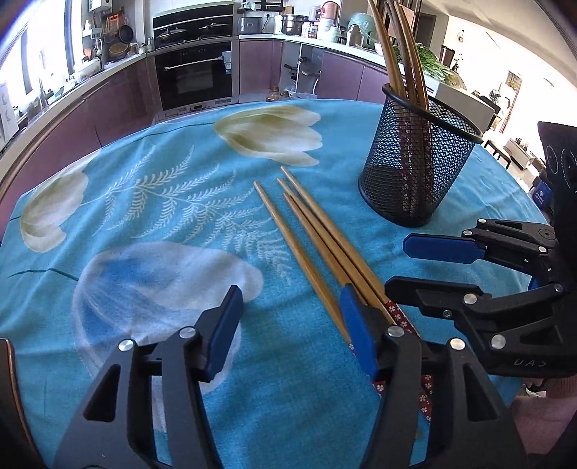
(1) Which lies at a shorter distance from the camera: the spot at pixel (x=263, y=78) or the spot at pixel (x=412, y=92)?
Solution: spot at pixel (x=412, y=92)
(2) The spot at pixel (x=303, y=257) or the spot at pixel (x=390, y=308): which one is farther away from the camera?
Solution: spot at pixel (x=303, y=257)
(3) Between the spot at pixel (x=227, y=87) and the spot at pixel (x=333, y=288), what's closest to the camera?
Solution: spot at pixel (x=333, y=288)
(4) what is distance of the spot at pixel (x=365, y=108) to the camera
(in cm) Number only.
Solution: 30.7
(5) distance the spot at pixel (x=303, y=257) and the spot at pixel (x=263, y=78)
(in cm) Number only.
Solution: 246.1
